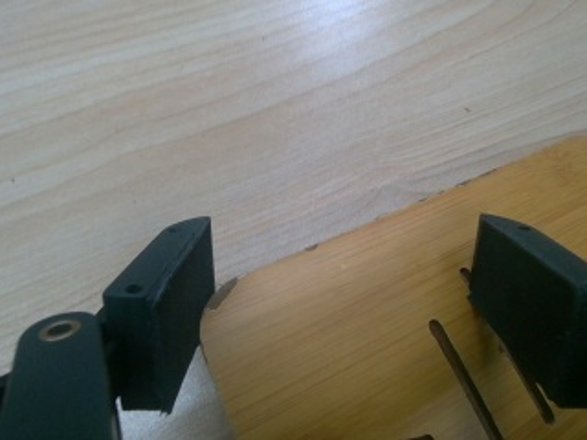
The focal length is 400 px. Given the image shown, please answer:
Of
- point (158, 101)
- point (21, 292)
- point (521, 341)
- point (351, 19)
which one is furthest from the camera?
point (351, 19)

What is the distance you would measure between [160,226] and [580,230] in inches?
4.78

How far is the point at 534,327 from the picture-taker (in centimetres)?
7.1

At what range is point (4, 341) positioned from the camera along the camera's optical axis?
11.4 cm

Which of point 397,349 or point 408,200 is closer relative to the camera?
point 397,349

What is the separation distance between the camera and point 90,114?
0.149 meters

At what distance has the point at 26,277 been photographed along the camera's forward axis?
0.122 m

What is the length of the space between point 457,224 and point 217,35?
0.131m

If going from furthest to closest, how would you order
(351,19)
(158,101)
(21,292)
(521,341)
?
(351,19)
(158,101)
(21,292)
(521,341)

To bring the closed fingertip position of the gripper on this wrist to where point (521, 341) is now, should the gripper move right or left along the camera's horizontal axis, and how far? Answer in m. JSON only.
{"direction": "right", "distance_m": 0.030}

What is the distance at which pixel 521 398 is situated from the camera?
0.265ft

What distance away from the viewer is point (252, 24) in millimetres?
174

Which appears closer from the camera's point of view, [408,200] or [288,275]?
[288,275]

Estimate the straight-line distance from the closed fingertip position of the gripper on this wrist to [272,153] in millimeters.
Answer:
50

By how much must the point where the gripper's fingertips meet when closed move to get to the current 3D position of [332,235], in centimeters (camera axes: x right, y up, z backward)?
(0.0, 0.1, -2.0)

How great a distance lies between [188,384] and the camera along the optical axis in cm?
10.8

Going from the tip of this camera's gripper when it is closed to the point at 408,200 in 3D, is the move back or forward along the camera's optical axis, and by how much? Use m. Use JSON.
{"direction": "forward", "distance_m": 0.026}

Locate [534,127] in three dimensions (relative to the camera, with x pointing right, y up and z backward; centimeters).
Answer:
(9.7, 3.7, -15.6)

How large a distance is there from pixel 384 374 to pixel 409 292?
19 millimetres

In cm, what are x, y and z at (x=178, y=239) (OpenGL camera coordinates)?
(-2.4, -0.4, -8.4)

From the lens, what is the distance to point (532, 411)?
0.080 m

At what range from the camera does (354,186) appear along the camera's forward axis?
0.141 metres

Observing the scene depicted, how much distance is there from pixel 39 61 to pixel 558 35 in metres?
0.227

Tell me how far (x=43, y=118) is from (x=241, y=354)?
12.4 cm

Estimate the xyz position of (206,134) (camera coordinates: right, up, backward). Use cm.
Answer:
(-3.2, 3.2, -14.8)

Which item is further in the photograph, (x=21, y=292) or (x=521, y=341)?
(x=21, y=292)
